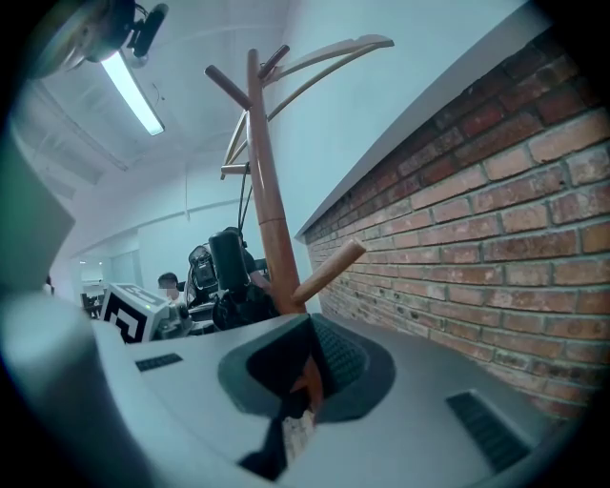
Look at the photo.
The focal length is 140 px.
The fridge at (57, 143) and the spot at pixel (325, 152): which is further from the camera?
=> not in this picture
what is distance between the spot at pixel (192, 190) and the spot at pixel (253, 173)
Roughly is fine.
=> approx. 2.40 m
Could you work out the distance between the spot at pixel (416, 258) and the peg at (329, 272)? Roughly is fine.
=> approx. 0.47 m
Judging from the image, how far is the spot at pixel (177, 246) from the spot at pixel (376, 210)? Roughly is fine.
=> approx. 2.39 m
